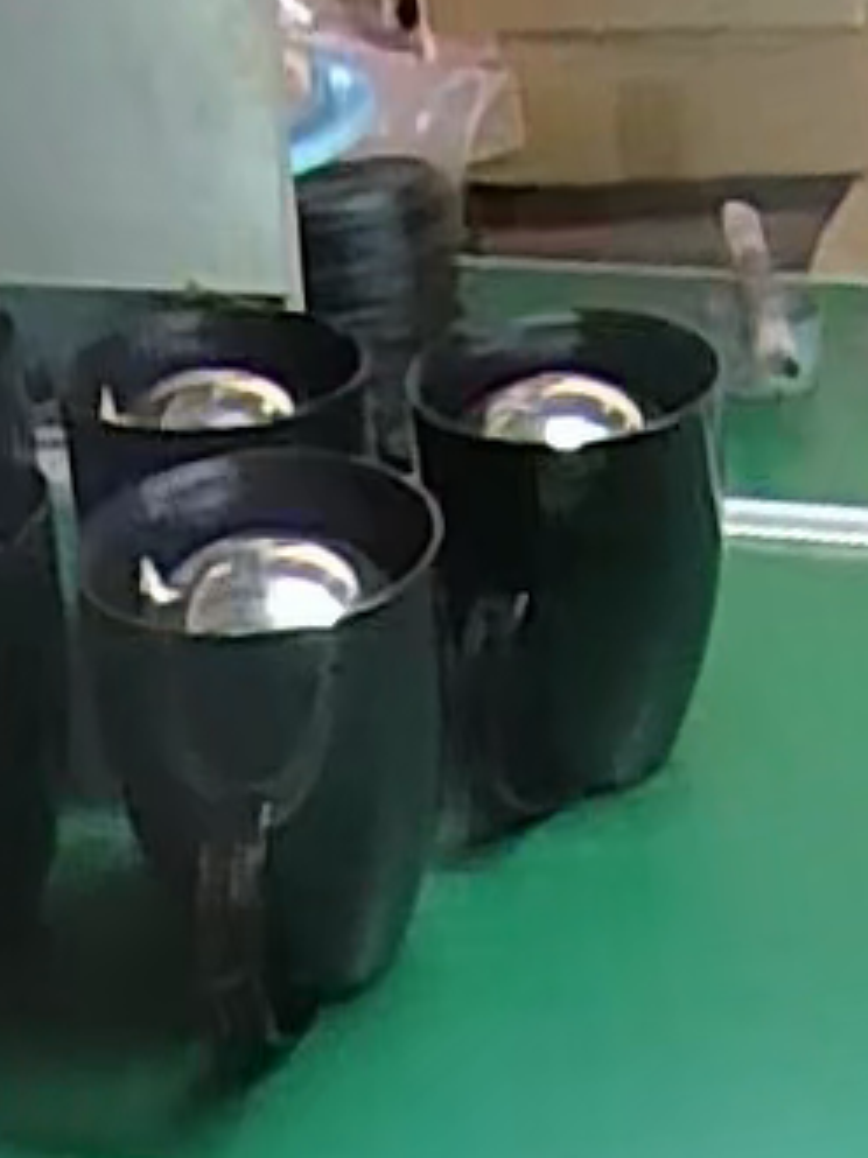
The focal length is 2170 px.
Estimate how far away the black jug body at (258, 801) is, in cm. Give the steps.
Edges: (255, 447), (250, 1076)
Physical size ≈ 23.8 cm
Size in pixels = √((255 − 250)² + (1076 − 447)²) = 629 px
Depth = focal length × physical size ÷ size in pixels = 2170 × 23.8 ÷ 629 = 82.1 cm
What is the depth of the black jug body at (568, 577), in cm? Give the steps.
Edges: (557, 313), (568, 810)
Physical size ≈ 21.2 cm
Size in pixels = √((568 − 557)² + (810 − 313)²) = 497 px
Depth = focal length × physical size ÷ size in pixels = 2170 × 21.2 ÷ 497 = 92.6 cm
